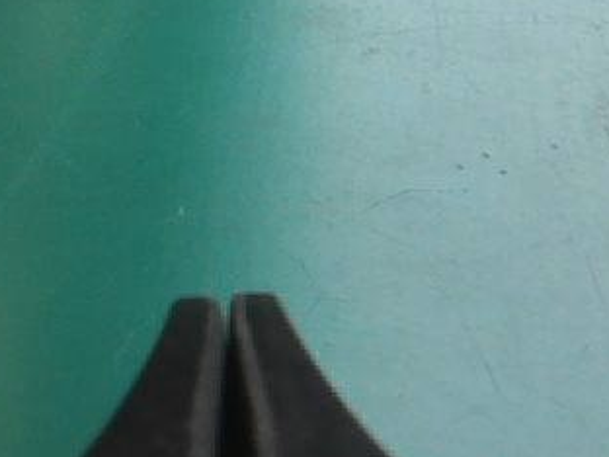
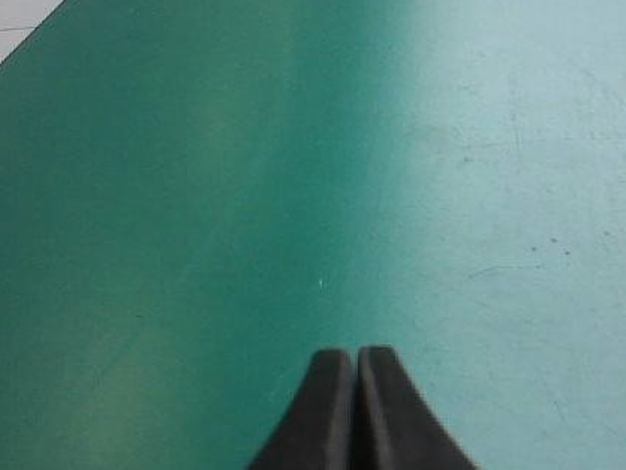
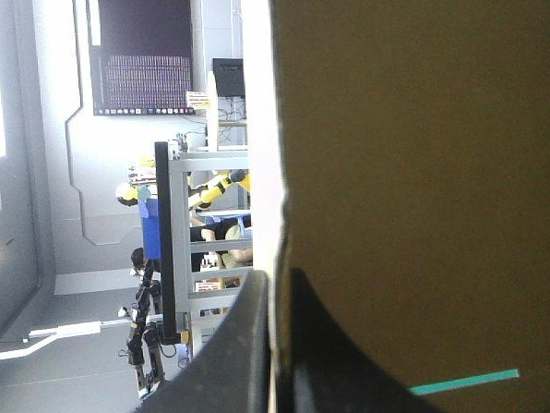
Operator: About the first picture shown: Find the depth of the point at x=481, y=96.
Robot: 15.9 inches.
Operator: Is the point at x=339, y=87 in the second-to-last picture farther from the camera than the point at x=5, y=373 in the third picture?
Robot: Nope.
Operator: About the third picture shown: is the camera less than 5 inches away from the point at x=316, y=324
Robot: Yep.
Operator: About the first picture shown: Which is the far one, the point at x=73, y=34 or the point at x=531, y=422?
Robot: The point at x=73, y=34.
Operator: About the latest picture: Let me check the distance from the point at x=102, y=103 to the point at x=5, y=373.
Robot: 103.8 inches.
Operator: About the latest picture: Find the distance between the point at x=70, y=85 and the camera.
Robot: 183.0 inches.
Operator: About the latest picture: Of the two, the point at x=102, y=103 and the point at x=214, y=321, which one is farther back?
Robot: The point at x=102, y=103.
